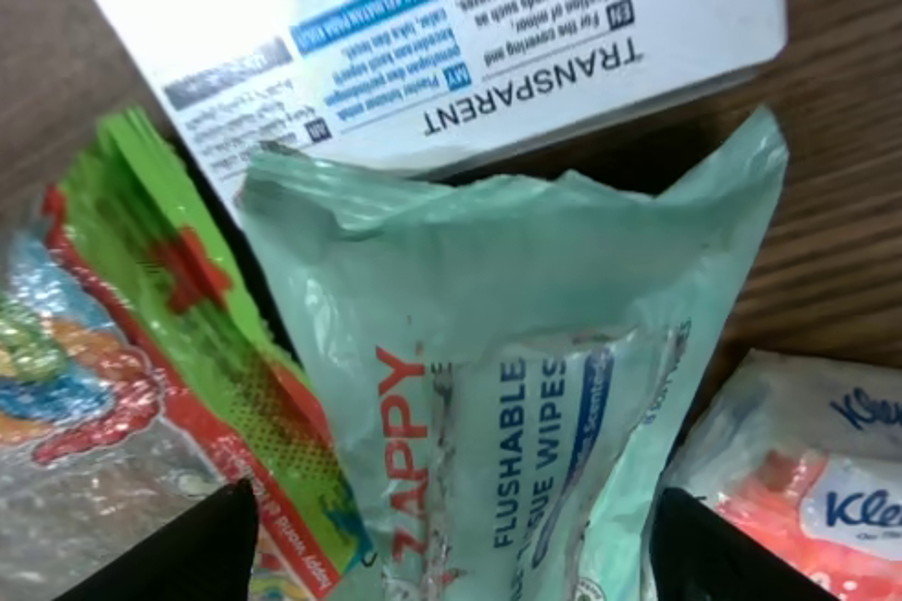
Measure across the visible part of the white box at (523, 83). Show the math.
Real size ≈ 8.9 cm
Edges: (149, 83), (728, 83)
Size in pixels = 728 − 149 = 579 px
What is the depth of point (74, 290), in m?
0.102
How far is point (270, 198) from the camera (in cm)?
8.2
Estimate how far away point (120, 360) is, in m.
0.109
